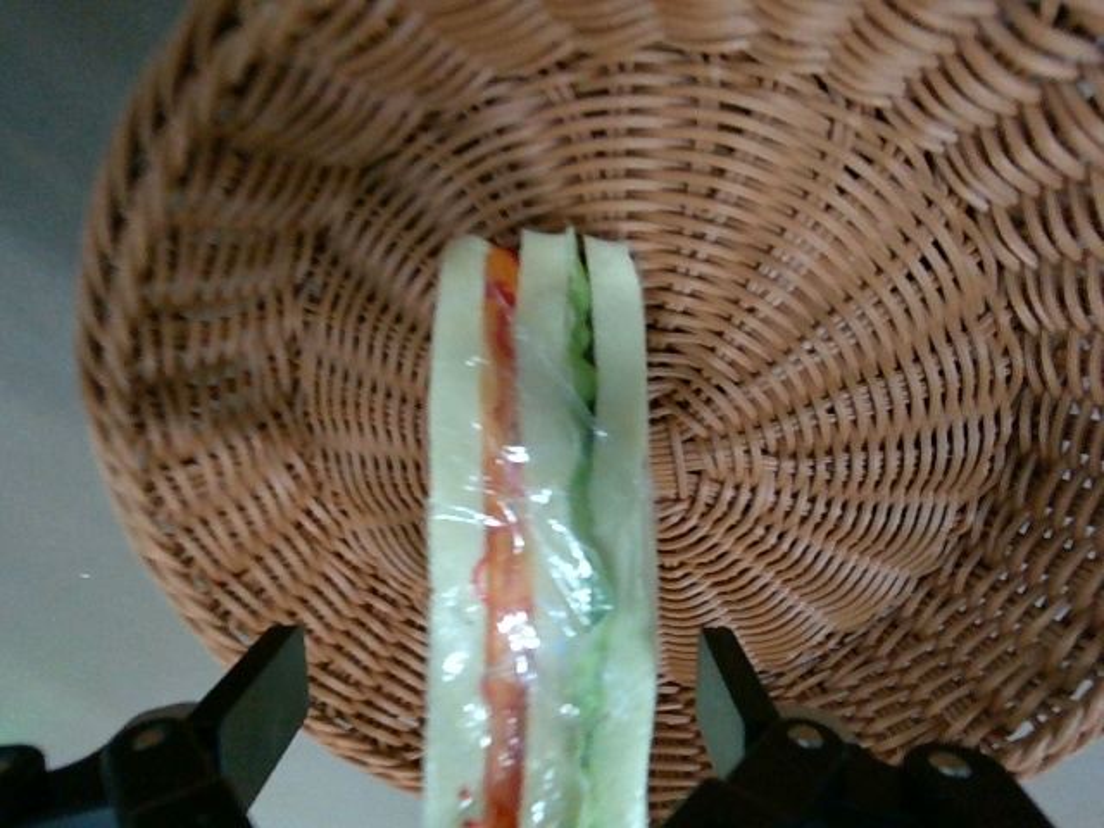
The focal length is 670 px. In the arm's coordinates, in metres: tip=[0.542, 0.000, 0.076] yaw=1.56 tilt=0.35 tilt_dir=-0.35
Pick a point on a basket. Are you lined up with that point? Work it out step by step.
Basket: pixel (853, 194)
Spot straight below the gripper: (507, 637)
Offset right in the picture ≈ 0.079 m
Offset up in the picture ≈ 0.095 m
Picture right, in the arm's axes = (cos(yaw), sin(yaw)) = (cos(1.56), sin(1.56)) = (0.011, 1.000)
Picture up, in the arm's axes = (-sin(yaw), cos(yaw)) = (-1.000, 0.011)
Move = offset right * picture right + offset up * picture up = 0.079 * (0.011, 1.000) + 0.095 * (-1.000, 0.011) = (-0.094, 0.080) m
New position = tip + move = (0.542, 0.000) + (-0.094, 0.080) = (0.448, 0.080) m
Length of the move = sqrt((-0.094)^2 + 0.080^2) = 0.123 m
Lined up (within 0.02 m)? 0.123 >= 0.02, so no
